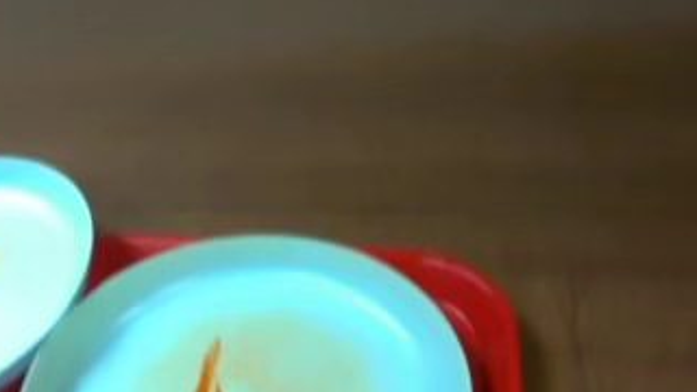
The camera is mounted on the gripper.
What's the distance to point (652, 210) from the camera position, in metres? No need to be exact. It's roughly 0.40 metres from the lens.
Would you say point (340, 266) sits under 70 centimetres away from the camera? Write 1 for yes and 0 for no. 1
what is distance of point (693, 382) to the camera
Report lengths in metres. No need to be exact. I'd say 0.31 metres.
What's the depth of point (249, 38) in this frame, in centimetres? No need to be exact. Point (249, 38) sits about 60 centimetres away.
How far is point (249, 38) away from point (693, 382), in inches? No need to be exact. About 16 inches.
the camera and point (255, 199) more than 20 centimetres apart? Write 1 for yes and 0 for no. 1
